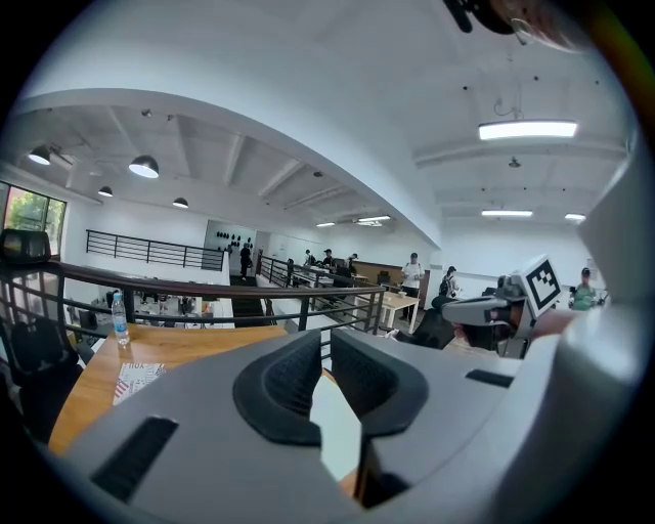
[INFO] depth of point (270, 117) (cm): 88
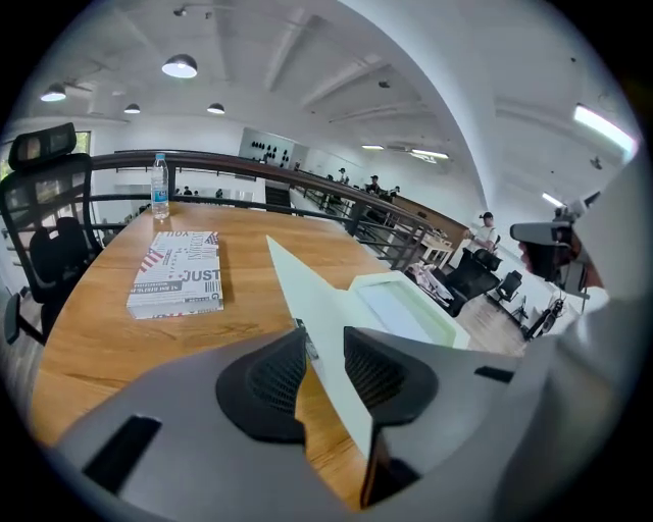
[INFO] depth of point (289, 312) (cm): 30
